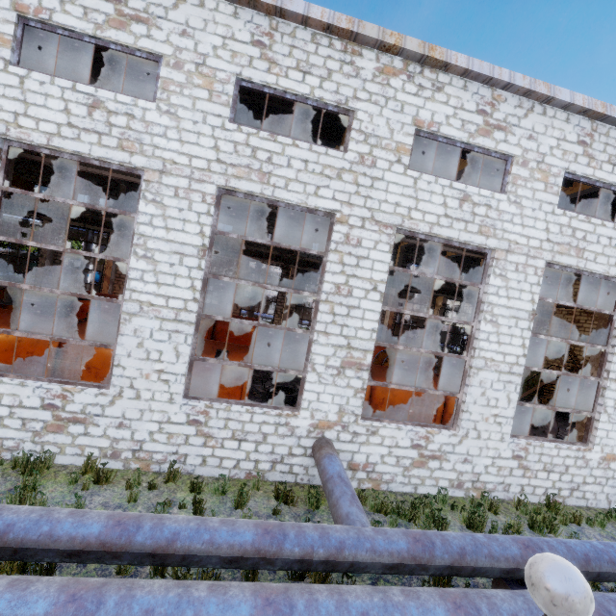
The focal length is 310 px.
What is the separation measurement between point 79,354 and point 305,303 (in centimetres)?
4702

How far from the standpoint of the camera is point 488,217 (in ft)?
27.1

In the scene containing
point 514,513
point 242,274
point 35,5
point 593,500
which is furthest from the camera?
point 242,274

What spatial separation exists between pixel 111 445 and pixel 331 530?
5.53 meters

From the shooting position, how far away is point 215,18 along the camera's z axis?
6953 mm

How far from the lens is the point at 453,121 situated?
7.95 metres

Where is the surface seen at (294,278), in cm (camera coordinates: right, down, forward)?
(-113, -237, 2488)

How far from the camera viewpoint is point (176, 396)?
7332 millimetres

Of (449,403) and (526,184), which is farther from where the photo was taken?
(449,403)

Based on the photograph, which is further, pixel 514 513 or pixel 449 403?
pixel 449 403

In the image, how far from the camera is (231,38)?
703 centimetres

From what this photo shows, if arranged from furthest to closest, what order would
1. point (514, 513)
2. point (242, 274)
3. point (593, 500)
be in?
point (242, 274) > point (593, 500) > point (514, 513)

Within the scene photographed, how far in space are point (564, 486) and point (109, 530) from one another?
11695 millimetres

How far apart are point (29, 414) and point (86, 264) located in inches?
854

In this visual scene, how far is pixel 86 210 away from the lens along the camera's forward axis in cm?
2322

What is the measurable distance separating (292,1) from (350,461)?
11114mm

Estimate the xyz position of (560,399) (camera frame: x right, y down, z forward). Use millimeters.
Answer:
(16560, 6025, 20188)

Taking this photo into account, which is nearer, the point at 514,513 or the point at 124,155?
the point at 124,155

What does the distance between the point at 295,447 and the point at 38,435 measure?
232 inches

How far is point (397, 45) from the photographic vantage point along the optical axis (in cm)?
732

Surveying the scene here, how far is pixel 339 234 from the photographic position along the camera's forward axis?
7.68 meters

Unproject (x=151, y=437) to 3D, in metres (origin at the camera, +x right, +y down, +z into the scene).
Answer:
(-3.71, 3.07, 7.30)

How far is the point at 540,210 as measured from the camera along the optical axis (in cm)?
848
